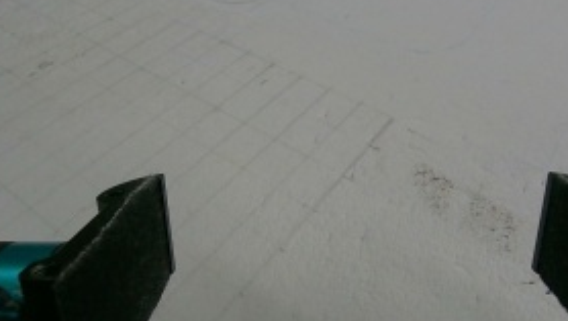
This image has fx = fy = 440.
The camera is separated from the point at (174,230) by 18 centimetres.
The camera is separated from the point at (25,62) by 27 centimetres.
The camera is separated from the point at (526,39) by 28 centimetres.
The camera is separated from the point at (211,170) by 21 centimetres.
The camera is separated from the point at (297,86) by 25 centimetres.
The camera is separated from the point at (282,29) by 29 centimetres.
